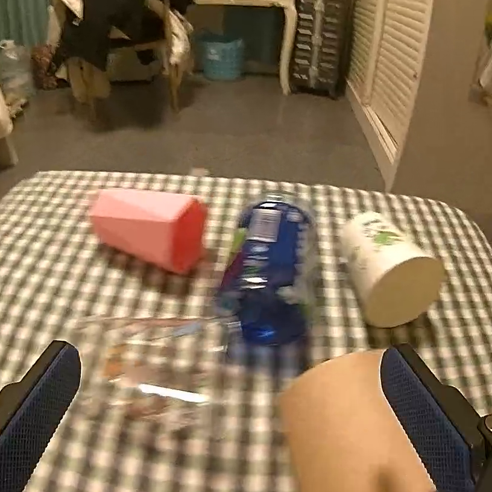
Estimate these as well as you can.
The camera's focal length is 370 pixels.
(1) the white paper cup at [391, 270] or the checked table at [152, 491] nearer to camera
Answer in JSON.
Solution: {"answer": "checked table"}
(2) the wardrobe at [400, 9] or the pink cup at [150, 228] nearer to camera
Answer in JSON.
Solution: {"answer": "pink cup"}
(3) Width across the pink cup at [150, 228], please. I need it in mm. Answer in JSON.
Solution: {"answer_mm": 60}
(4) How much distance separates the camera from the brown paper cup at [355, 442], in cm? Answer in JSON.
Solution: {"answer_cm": 14}
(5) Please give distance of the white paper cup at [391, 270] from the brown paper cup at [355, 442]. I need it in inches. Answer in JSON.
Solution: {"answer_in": 5}
